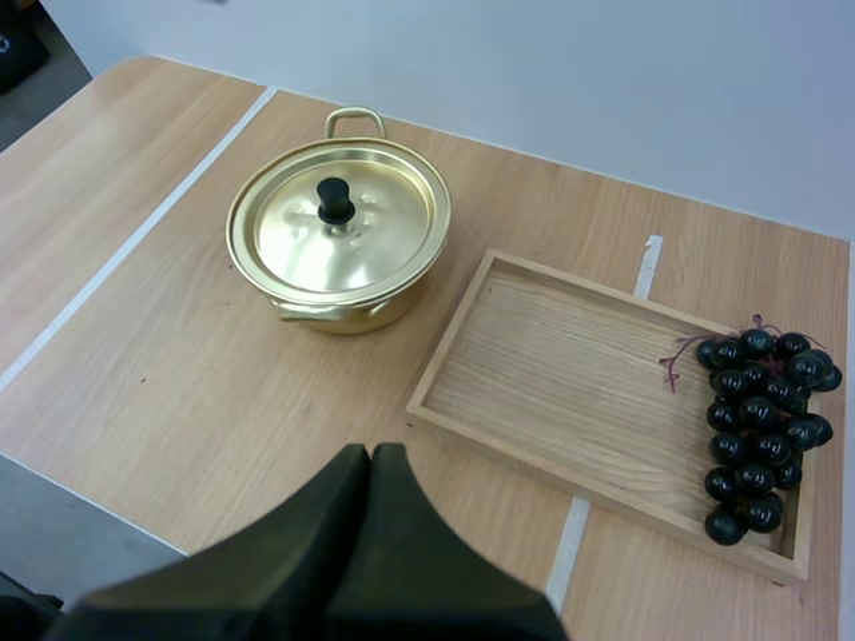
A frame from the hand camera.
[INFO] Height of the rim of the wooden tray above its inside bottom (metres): 0.016
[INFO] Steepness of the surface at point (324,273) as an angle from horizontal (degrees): 5
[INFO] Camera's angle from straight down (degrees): 32
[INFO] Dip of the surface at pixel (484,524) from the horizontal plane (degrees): 0
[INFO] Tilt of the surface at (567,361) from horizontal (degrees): 1
